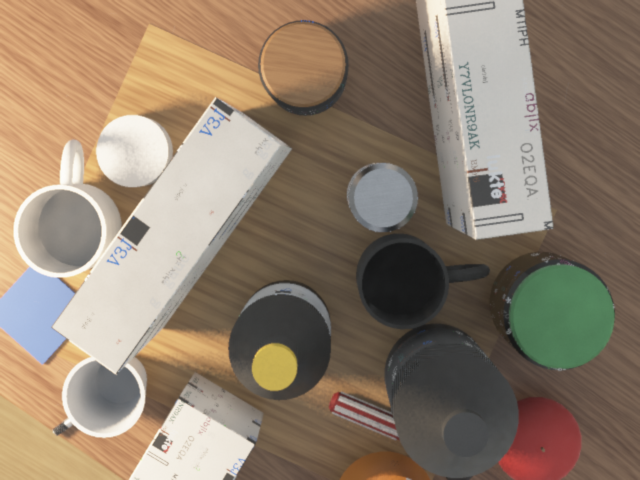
Between the mug at x=407, y=280 and the box at x=171, y=236, the one closer to the camera is the box.
The distance from the camera to the surface at x=225, y=110 comes out to 4 feet.
The depth at the tile at x=35, y=312 is 5 feet.
A string stretched from the tile at x=35, y=312 to the mug at x=407, y=280 would measure 1 foot.
The vector from the surface at x=399, y=286 to the box at x=171, y=236 has a length of 1 foot.
The surface at x=164, y=155 has a depth from the camera of 4 feet.
Seen from the camera, the surface at x=219, y=153 lies at a depth of 4 feet.
The depth at the surface at x=158, y=277 is 4 feet.
